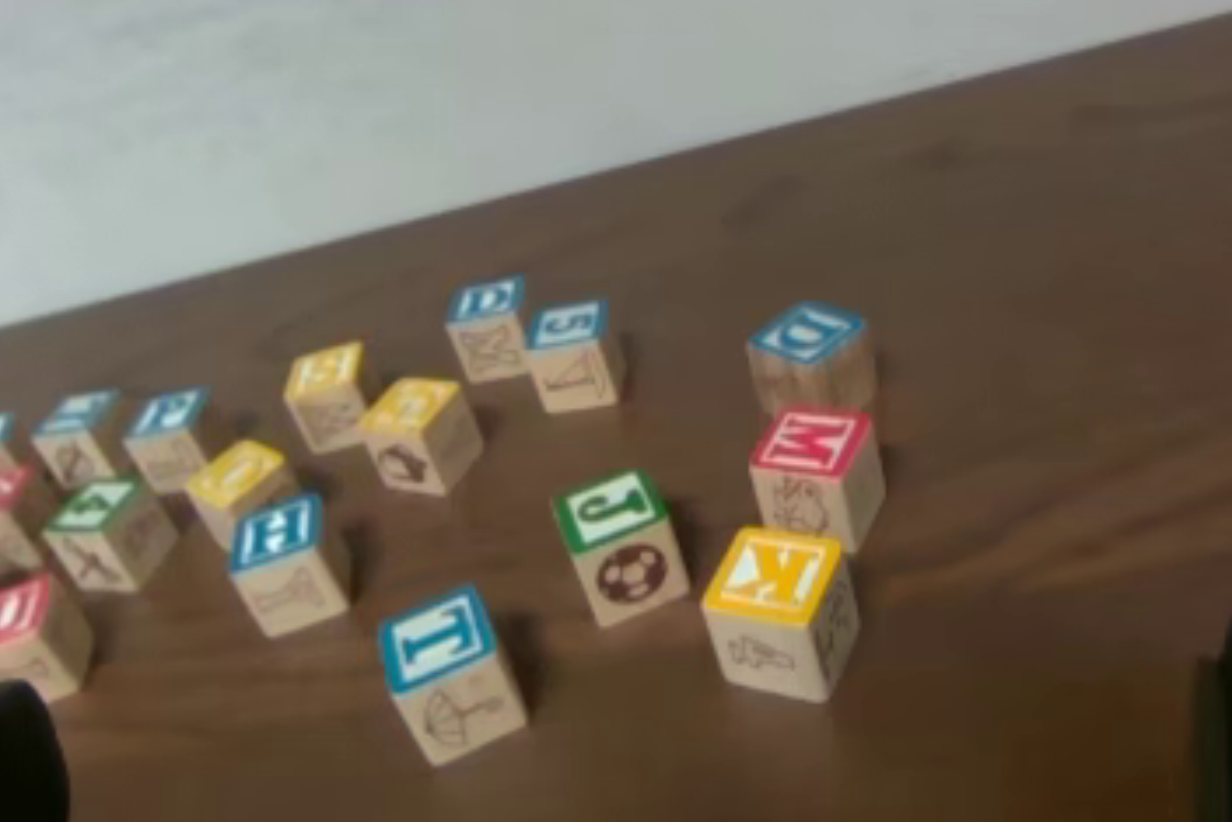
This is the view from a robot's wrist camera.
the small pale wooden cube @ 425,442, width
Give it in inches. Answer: 1.7 in
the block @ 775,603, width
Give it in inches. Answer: 1.6 in
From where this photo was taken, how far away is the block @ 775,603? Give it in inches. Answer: 11.4 in
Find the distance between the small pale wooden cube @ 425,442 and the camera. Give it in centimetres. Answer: 40.5 cm
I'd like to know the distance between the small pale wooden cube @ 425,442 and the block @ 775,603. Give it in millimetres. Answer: 160 mm
